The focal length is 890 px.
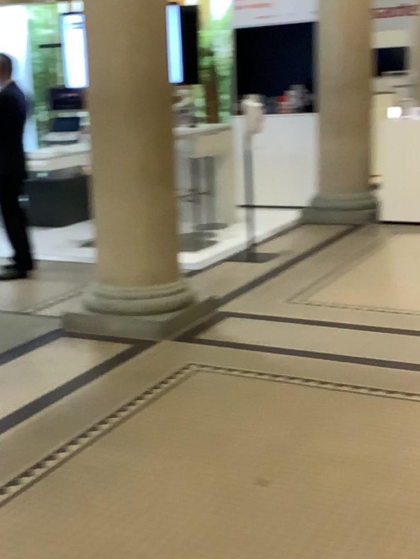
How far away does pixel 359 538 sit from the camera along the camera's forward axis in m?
2.91

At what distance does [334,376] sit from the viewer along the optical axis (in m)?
4.39

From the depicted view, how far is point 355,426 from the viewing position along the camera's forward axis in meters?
3.80

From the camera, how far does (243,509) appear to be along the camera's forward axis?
3114 mm

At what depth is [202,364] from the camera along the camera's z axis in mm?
4611

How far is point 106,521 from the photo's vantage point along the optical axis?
9.96ft
